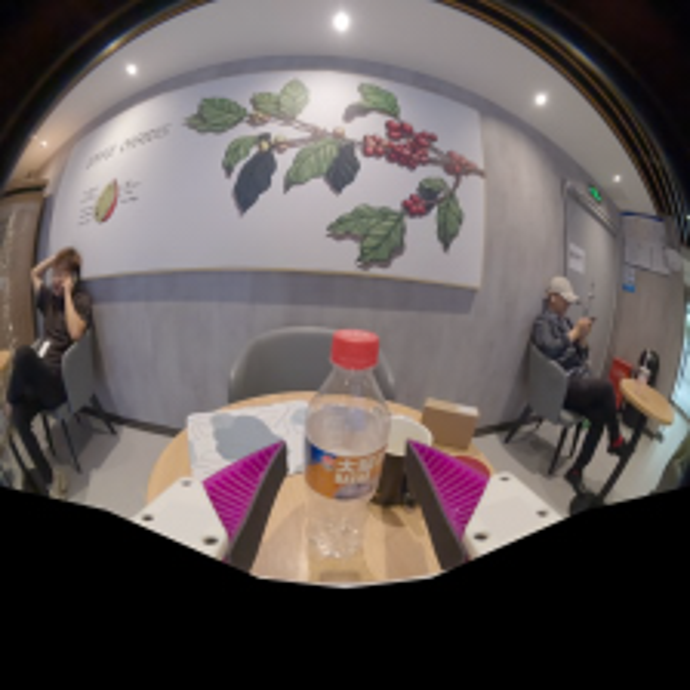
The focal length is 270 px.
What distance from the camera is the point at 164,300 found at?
45.20 inches

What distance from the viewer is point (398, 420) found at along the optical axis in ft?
1.187

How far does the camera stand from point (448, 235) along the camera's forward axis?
4.048 feet

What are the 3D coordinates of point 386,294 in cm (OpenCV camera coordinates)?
(20.4, -24.2, 129.9)

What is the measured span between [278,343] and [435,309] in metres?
0.818

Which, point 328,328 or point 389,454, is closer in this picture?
point 389,454

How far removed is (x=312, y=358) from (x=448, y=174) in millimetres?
1181

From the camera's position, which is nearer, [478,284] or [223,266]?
[223,266]

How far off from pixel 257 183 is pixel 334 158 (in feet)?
1.226

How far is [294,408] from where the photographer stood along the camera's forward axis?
535 mm

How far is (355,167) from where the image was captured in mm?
1069

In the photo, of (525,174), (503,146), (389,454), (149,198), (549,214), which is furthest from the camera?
(549,214)

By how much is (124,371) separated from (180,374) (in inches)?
17.07

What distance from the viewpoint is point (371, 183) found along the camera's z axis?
1102 millimetres

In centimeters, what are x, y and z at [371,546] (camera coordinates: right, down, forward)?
(3.0, 23.5, 24.4)

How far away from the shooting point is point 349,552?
219 mm

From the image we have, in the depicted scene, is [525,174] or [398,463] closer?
[398,463]

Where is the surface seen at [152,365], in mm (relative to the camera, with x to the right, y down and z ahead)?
(-1092, 122, 1237)

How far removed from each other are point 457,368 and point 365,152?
1287 millimetres

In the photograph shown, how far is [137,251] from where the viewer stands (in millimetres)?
995

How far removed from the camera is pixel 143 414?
130.7 centimetres

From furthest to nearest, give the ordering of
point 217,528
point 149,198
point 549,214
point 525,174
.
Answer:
point 549,214, point 525,174, point 149,198, point 217,528

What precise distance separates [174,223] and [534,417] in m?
2.863
